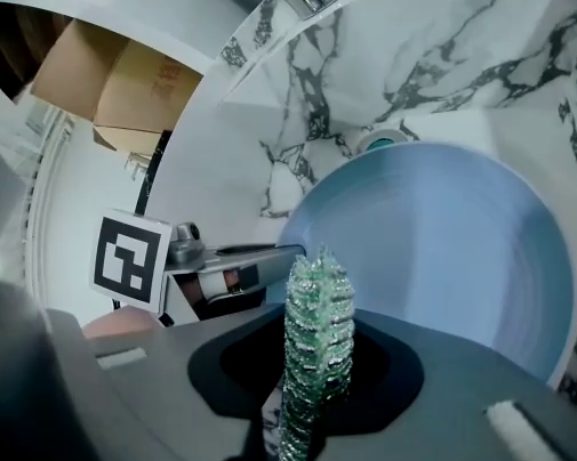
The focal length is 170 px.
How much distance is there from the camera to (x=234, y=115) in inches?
8.55

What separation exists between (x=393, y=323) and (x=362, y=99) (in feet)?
0.64

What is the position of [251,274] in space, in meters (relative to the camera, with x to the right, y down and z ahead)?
(-0.032, 0.038, 0.148)

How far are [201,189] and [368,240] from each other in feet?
0.73

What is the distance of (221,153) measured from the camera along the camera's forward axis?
0.24 m

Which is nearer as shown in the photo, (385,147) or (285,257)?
(385,147)

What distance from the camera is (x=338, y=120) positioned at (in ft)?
0.59

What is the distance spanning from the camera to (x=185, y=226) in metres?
0.17

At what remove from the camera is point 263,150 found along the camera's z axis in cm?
28.6

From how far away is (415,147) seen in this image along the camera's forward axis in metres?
0.10

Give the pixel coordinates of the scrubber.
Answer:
(317, 328)

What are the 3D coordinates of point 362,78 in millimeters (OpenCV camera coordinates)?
(63, -138, 112)

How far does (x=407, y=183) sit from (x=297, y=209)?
0.11 metres

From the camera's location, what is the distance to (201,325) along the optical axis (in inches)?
2.88

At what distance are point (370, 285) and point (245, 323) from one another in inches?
4.30

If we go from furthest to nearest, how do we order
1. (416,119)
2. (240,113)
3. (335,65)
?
(240,113) → (416,119) → (335,65)

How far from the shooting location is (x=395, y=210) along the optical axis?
13.0 cm

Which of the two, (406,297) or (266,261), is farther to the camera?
(266,261)

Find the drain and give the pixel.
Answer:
(379, 143)
